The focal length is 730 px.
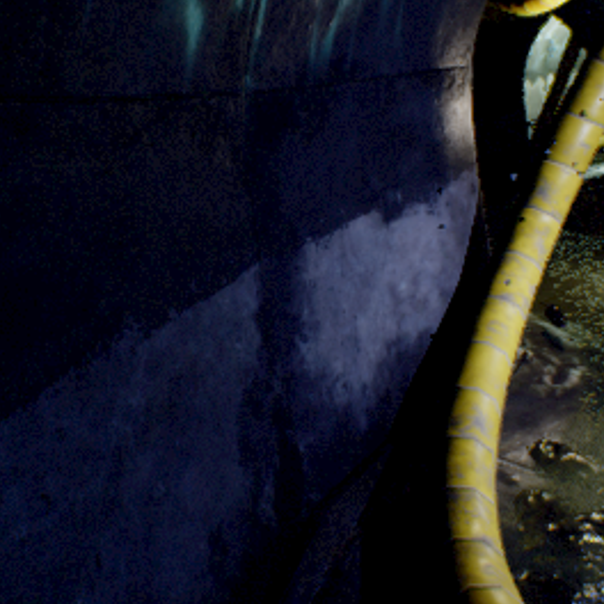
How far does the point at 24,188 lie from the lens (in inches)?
88.2

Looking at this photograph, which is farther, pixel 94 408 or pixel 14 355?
pixel 94 408

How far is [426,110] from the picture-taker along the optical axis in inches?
226

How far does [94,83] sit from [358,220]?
2731 mm

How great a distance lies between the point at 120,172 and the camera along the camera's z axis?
2869mm

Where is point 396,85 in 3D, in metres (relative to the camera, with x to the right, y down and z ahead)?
(0.71, -1.64, 5.39)

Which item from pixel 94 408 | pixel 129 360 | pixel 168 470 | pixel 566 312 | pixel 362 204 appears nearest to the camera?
pixel 94 408

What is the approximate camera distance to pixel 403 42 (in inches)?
209

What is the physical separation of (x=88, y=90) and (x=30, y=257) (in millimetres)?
725

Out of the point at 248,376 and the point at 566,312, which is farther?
the point at 566,312

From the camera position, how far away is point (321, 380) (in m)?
4.72

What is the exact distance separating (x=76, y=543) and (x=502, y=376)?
12.3ft

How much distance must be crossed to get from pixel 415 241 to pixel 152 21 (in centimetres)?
325

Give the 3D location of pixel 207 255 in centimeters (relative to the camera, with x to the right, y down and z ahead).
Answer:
(-47, -24, 358)

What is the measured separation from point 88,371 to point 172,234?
0.88m

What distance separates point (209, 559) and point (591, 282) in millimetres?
8732

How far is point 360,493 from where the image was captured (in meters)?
4.86

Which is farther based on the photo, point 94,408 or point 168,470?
point 168,470

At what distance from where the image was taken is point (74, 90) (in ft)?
8.27

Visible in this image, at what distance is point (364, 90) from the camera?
5.08m

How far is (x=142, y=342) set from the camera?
9.90ft

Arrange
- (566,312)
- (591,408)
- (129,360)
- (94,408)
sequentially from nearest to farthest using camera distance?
1. (94,408)
2. (129,360)
3. (591,408)
4. (566,312)

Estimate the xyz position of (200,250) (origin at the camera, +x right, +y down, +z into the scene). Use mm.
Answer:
(-497, -260, 3515)
